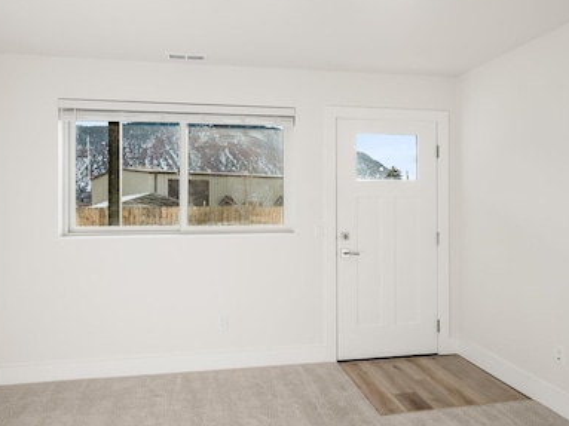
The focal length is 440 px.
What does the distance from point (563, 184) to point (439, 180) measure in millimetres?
1200

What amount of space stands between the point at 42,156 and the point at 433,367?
3.51 meters

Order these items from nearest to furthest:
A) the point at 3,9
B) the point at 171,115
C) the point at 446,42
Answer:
the point at 3,9 < the point at 446,42 < the point at 171,115

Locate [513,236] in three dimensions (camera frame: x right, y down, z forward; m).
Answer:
(1.71, 0.17, 3.25)

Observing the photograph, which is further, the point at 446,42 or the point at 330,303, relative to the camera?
the point at 330,303

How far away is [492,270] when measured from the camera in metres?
3.50

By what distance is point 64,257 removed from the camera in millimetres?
3398

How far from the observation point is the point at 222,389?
323cm

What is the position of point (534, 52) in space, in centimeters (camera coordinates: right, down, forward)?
(173, -111, 298)

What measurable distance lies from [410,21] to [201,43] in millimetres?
1416

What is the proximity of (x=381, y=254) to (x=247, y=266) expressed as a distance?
117 centimetres

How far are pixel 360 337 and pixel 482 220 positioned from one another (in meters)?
1.43

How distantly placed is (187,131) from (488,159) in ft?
8.14

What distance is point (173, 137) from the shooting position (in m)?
3.68

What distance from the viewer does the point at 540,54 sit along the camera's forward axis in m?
2.93

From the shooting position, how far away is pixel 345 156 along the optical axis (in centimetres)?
376

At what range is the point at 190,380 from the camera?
11.1ft

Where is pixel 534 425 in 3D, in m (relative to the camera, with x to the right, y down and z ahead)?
(1.53, 1.29, 2.70)

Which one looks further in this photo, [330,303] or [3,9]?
[330,303]

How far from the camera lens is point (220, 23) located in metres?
2.68

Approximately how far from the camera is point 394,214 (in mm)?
3863

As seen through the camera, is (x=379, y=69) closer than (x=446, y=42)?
No

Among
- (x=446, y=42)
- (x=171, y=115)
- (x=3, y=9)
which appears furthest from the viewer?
(x=171, y=115)
